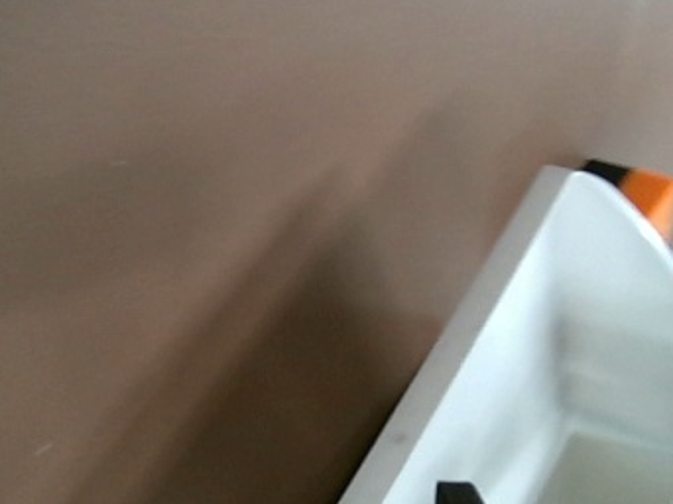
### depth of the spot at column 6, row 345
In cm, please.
Depth: 21.3 centimeters.

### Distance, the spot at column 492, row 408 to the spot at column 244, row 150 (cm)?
Close to 17.0 centimeters.

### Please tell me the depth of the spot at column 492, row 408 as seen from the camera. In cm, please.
It's about 35.4 centimeters away.

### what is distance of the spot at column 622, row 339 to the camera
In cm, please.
Estimated at 40.1 centimeters.

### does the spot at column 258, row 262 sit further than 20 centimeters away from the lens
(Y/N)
Y

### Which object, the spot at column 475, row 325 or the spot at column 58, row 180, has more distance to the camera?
The spot at column 475, row 325 is the farther one.

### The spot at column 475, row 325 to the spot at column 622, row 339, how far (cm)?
My estimate is 13.4 centimeters.

